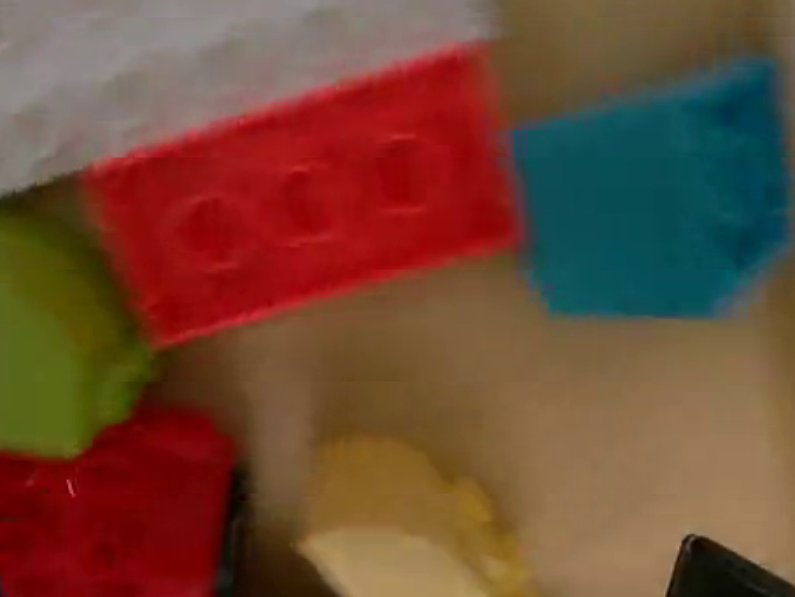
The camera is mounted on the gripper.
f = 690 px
If this photo were placed immediately to the left of another photo, would the green bin-like block near x=20, y=351 be closer to the join than to this photo's outer edge?
no
If the gripper were directly over the green bin-like block near x=20, y=351 but should be over the sloped yellow block near x=408, y=545, which way should it shift to correct the error, right or left?
right
Which of the green bin-like block near x=20, y=351 or the sloped yellow block near x=408, y=545 survives longer if the picture is cropped upward from its bottom?
the green bin-like block
